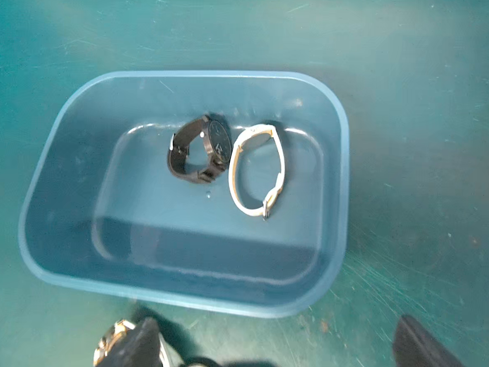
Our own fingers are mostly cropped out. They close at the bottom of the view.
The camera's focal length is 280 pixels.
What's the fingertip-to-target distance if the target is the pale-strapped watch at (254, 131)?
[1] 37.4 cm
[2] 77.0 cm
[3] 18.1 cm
[3] 18.1 cm

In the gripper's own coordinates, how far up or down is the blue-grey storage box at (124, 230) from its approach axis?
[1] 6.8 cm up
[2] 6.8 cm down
[2] 6.8 cm down

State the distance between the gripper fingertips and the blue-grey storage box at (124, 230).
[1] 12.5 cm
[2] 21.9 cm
[2] 21.9 cm

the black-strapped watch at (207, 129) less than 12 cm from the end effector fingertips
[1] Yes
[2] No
[2] No

